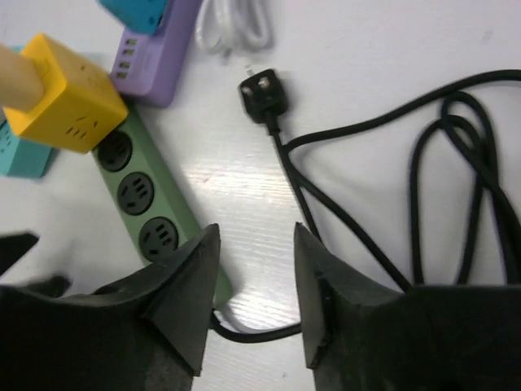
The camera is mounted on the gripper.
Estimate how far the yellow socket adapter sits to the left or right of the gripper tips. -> Estimate: 0.136 metres left.
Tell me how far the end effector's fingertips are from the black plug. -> I estimate 0.132 metres.
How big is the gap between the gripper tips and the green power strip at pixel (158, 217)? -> About 0.130 metres straight-line.
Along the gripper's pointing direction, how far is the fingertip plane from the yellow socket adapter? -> The yellow socket adapter: 0.119 metres.
